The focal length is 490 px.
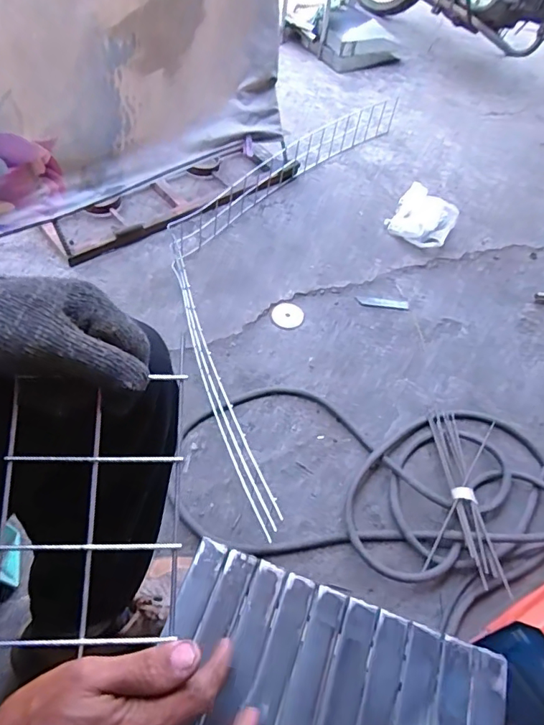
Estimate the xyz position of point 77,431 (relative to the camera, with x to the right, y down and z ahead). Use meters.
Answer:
(-0.129, 0.046, 0.322)

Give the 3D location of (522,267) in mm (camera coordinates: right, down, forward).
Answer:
(650, -247, 1266)

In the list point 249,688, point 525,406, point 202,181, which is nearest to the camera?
point 249,688

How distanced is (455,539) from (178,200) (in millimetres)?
961

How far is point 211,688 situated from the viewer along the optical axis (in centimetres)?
29.9

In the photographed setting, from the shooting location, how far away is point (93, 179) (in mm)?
1059

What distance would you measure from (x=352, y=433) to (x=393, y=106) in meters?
1.234

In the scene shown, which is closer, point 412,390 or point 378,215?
point 412,390

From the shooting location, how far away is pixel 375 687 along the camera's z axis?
0.357 meters

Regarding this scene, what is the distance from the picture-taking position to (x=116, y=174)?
1082 millimetres

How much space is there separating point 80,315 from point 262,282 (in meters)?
0.821

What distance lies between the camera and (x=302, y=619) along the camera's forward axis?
0.375 meters

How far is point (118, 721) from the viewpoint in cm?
26.9

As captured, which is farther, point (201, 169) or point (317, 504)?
point (201, 169)

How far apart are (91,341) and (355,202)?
1.175 m

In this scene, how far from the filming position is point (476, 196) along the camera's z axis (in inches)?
56.50

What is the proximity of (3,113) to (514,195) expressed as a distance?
1.318m

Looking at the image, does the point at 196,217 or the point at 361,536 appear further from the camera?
the point at 196,217

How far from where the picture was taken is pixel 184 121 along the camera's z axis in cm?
117.7

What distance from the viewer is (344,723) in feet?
1.118

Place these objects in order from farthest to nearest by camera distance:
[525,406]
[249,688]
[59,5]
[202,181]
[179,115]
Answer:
[202,181] → [179,115] → [525,406] → [59,5] → [249,688]

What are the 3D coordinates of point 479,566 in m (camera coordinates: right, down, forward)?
(0.323, 0.318, 0.760)

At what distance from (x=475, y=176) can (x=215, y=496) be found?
1.251 m
